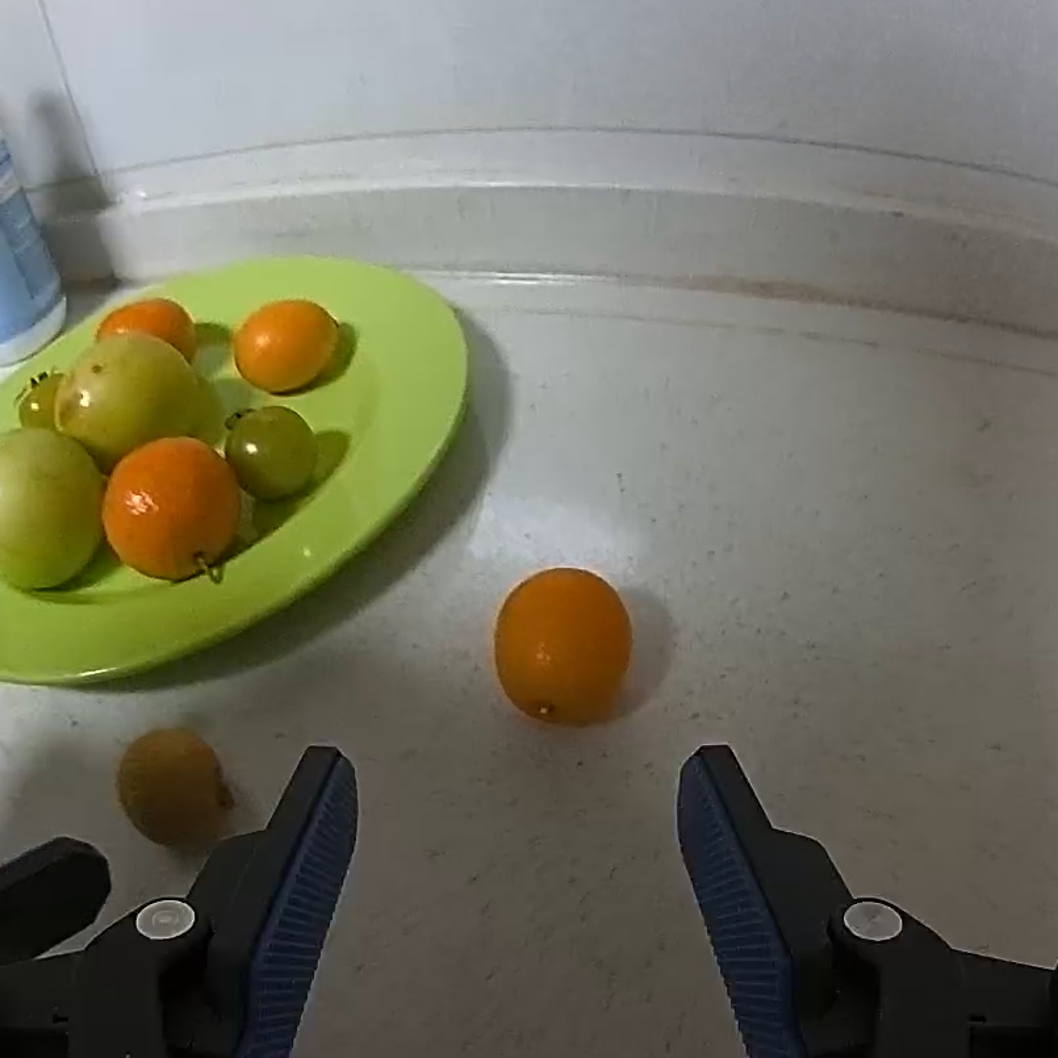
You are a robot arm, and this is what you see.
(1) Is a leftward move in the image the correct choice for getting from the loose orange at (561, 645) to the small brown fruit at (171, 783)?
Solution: yes
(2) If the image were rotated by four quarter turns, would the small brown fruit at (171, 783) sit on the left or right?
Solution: left
